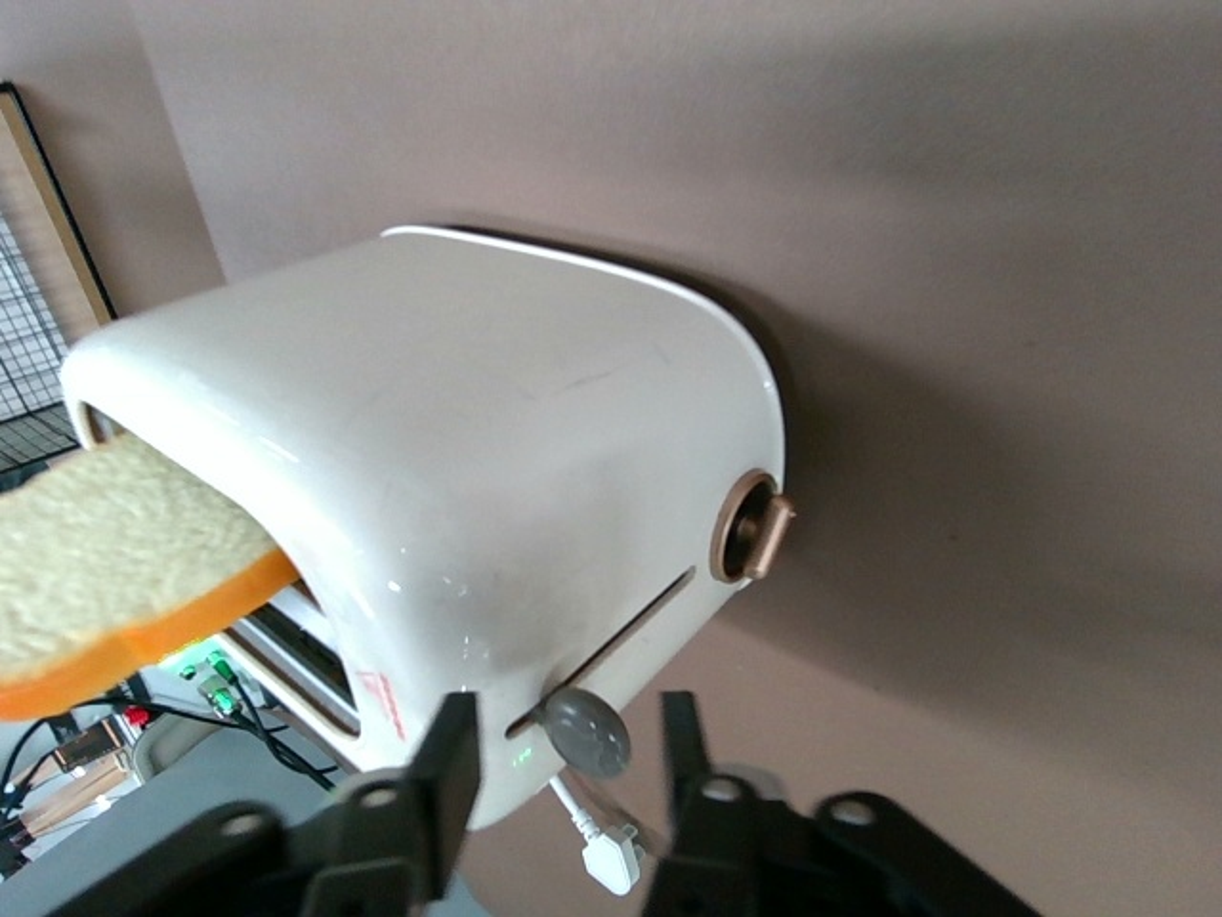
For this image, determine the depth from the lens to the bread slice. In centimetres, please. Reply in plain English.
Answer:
The bread slice lies at roughly 21.7 cm from the camera.
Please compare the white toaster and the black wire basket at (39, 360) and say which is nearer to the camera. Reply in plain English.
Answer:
Weighing the white toaster against the black wire basket at (39, 360) for camera distance, the nearer is the white toaster.
